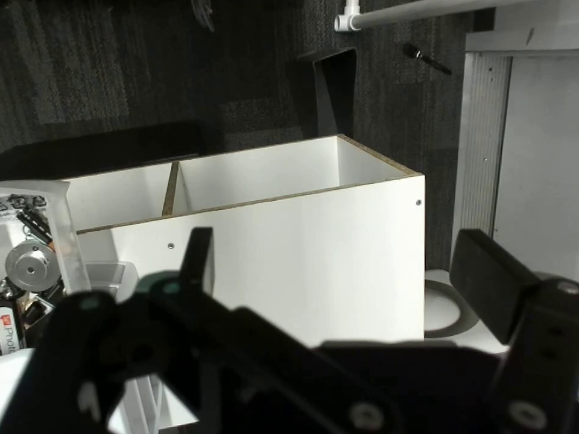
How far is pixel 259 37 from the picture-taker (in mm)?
1198

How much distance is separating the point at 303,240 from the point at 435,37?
40.30 inches

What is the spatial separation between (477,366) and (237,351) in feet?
0.158

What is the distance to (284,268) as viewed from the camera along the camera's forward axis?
21.41 inches

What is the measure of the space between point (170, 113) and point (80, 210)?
0.532 metres

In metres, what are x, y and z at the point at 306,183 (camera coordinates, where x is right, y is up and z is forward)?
(0.030, 0.062, 0.830)

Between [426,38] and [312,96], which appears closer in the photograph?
[312,96]

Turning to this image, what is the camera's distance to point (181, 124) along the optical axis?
4.000ft

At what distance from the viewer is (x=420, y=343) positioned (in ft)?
0.328

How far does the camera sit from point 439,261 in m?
1.600

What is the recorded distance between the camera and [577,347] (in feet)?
0.298

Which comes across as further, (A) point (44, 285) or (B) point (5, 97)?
(B) point (5, 97)

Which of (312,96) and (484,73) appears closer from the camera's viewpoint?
(312,96)

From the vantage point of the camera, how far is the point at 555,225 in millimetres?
1261

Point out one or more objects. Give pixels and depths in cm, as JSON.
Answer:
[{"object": "white cabinet", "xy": [316, 260], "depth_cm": 54.9}]

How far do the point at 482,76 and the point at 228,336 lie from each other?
4.885ft

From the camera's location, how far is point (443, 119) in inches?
55.23

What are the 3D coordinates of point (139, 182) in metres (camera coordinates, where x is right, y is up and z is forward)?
(-0.264, 0.061, 0.763)
